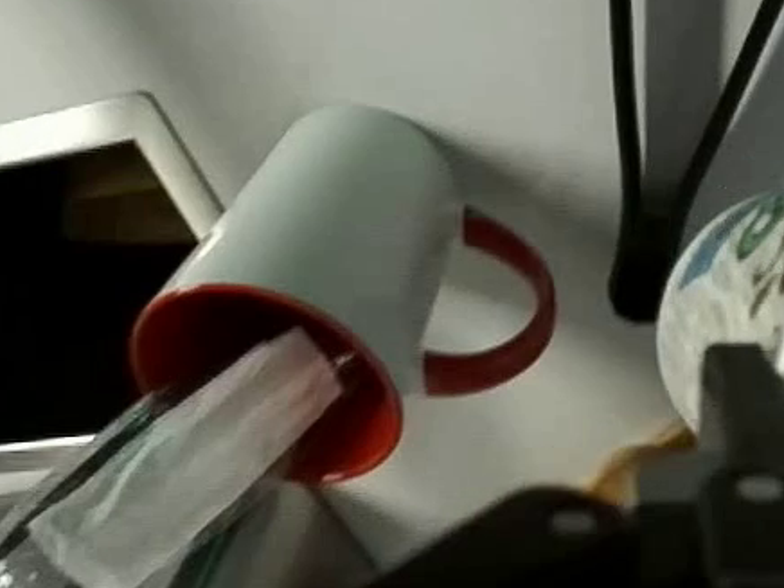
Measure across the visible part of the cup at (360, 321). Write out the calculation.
Real size ≈ 9.3 cm
Opposite edges: (225, 213), (451, 395)
Apparent size = √((451 - 225)² + (395 - 213)²) = 290 px
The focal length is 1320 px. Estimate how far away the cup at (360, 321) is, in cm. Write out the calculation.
Distance from the camera = focal length × real size / apparent size = 1320 × 9.3 / 290 = 42.3 cm
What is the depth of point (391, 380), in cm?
39.7
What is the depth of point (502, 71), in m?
0.45
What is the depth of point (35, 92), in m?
0.51
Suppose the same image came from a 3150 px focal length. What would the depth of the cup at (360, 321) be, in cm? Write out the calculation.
Distance from the camera = focal length × real size / apparent size = 3150 × 9.3 / 290 = 101.0 cm
